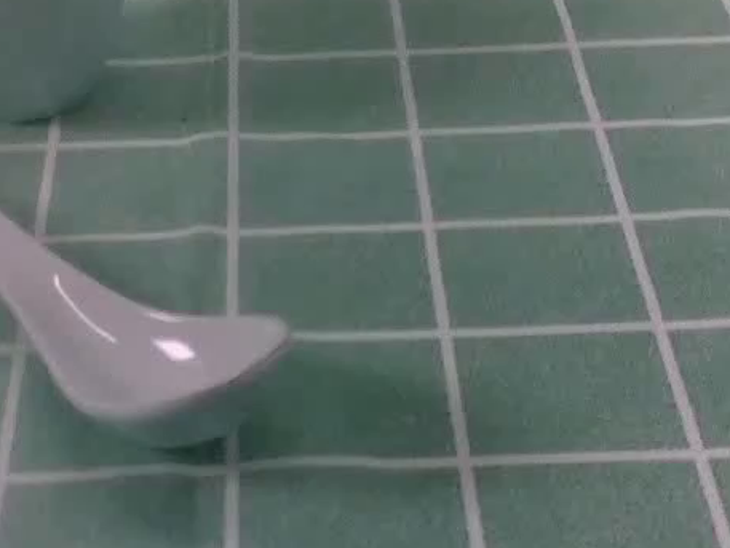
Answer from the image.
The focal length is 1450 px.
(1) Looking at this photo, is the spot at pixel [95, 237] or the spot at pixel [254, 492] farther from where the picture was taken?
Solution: As for the spot at pixel [95, 237] and the spot at pixel [254, 492], the farther away is the spot at pixel [95, 237].
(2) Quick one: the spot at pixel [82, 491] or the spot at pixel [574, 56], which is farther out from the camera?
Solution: Depth comparison of the spot at pixel [574, 56] and the spot at pixel [82, 491]: the farther is the spot at pixel [574, 56].
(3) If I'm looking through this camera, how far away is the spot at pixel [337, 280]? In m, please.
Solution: The distance between the lens and the spot at pixel [337, 280] is 0.347 m.
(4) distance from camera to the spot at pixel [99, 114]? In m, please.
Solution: From where the picture was taken, the spot at pixel [99, 114] is about 0.400 m away.
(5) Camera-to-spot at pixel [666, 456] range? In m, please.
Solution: The spot at pixel [666, 456] appears at a camera distance of 0.303 m.
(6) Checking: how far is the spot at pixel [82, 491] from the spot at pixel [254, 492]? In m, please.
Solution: Straight-line distance, the spot at pixel [82, 491] to the spot at pixel [254, 492]: 0.036 m.
